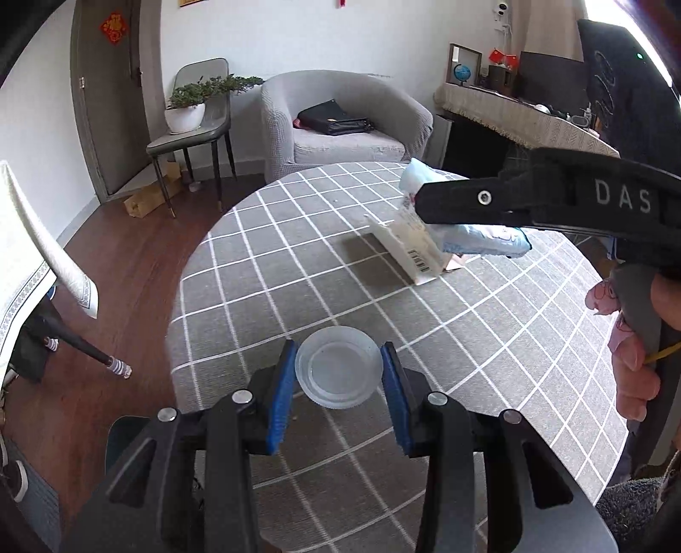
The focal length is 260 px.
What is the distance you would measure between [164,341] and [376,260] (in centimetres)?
79.4

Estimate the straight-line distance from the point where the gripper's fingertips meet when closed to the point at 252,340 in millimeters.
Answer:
59

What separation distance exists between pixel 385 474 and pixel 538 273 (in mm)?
242

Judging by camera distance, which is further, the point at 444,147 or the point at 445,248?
the point at 444,147

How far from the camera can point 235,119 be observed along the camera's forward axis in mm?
1246

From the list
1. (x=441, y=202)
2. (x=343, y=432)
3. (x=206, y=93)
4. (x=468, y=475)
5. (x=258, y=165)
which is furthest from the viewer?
(x=258, y=165)

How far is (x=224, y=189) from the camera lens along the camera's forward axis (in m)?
1.405

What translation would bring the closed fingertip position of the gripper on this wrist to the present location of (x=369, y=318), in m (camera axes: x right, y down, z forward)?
(0.021, -0.010, 0.042)

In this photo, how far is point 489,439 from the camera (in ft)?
0.201

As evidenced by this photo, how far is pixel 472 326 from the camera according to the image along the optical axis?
0.170 m

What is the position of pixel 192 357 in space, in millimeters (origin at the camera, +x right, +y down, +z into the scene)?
(-92, 47, 141)

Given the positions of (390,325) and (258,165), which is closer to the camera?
(390,325)

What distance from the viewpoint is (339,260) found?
0.212 meters

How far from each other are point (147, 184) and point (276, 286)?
216.8 centimetres

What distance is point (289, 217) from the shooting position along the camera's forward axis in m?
0.254

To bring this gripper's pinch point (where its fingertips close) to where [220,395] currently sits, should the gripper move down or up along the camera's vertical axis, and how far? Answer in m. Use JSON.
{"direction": "down", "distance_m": 0.029}

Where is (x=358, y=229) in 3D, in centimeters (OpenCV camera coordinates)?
(1.9, -4.9, 24.4)

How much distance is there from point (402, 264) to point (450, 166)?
1.490 m

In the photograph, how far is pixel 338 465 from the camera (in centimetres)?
10.7

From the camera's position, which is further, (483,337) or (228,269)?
(228,269)

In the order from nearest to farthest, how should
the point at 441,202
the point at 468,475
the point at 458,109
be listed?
the point at 468,475 → the point at 441,202 → the point at 458,109

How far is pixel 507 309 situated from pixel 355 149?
0.946m

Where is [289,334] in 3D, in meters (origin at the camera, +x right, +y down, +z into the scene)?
(-0.031, 0.033, 0.161)

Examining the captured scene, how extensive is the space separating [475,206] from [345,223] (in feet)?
0.574

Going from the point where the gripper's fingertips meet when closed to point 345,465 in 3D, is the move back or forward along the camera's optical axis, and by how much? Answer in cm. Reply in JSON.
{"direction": "back", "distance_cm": 2.4}

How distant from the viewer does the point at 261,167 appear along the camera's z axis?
1512 millimetres

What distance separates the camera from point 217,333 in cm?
15.6
